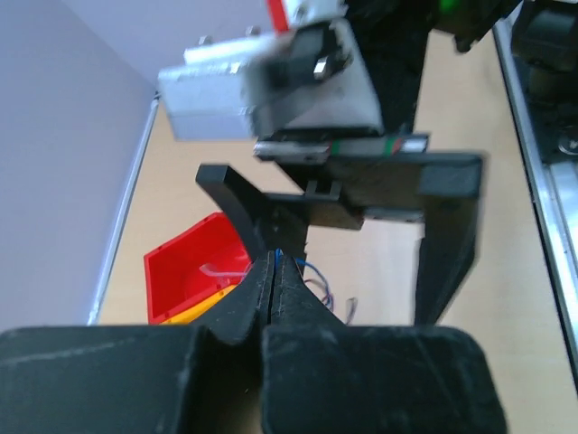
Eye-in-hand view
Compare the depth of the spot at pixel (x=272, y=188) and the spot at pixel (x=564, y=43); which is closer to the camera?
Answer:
spot at pixel (x=564, y=43)
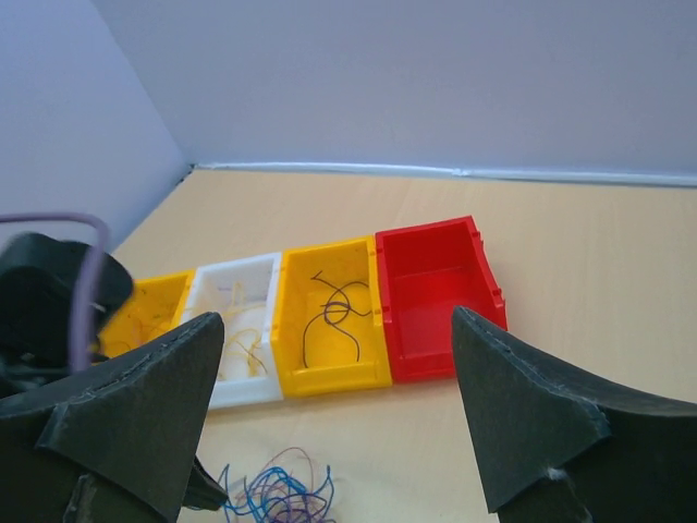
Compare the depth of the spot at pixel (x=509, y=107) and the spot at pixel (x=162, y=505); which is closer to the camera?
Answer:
spot at pixel (x=162, y=505)
